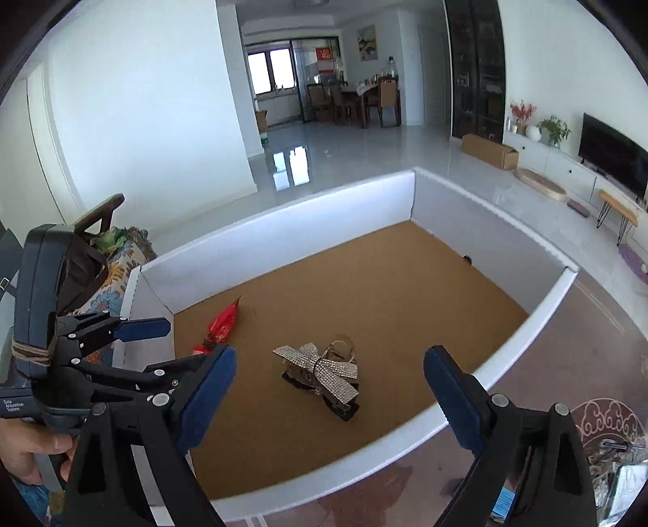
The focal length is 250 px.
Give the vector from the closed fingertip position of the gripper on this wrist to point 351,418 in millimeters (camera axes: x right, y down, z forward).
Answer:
(23, 104, 86)

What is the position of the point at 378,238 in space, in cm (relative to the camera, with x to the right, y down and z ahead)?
(9.0, -6.6, 42.8)

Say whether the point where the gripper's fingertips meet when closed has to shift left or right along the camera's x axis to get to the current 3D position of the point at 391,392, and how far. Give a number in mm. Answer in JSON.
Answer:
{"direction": "right", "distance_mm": 65}

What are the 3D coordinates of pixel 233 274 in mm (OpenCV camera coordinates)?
(-152, -2, 382)

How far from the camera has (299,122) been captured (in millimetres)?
3696

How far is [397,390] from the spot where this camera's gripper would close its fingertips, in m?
0.149

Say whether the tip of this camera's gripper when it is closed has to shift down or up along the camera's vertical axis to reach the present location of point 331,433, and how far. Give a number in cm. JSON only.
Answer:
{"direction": "down", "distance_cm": 11.7}

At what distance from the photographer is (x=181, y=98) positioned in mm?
1356

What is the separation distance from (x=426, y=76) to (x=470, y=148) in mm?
1510

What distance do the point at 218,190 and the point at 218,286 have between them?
1.991 m

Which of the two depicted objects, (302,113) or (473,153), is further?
(302,113)

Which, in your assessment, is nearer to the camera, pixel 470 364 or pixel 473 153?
pixel 470 364

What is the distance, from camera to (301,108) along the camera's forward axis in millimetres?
3497

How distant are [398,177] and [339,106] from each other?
363.6cm

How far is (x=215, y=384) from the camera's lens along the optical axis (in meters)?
0.082

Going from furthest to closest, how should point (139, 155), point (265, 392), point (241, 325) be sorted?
point (139, 155), point (241, 325), point (265, 392)

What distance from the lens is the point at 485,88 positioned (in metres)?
1.886

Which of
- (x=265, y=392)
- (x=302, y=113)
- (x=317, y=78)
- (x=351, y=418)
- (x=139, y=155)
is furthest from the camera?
(x=302, y=113)

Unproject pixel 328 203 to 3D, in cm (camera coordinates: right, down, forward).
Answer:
(0.3, -11.4, 38.4)

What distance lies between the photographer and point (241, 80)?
7.402ft

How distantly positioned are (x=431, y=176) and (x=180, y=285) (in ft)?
1.517

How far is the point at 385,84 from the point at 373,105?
36.4 cm

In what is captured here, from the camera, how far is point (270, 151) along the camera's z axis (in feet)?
9.198

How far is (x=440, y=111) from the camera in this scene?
295.2 centimetres

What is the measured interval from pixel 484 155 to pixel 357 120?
76.79 inches

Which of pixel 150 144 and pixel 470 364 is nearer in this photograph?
pixel 470 364

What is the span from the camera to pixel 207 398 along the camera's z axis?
7.4 cm
